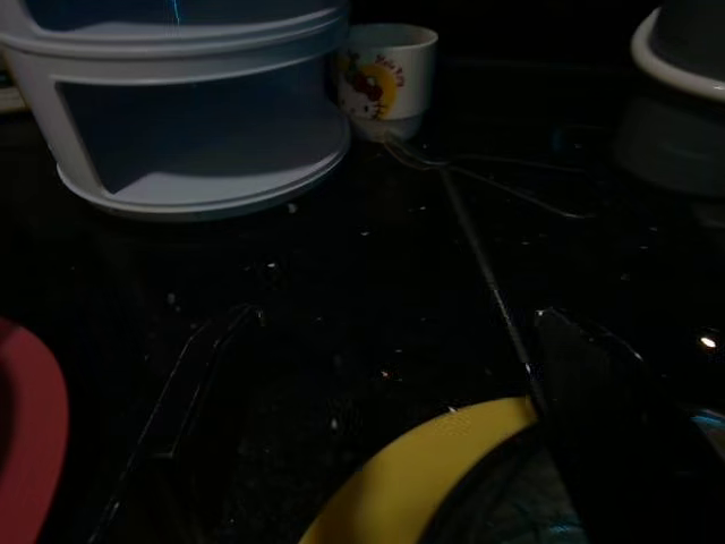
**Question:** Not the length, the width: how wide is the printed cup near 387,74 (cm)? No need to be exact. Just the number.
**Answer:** 8

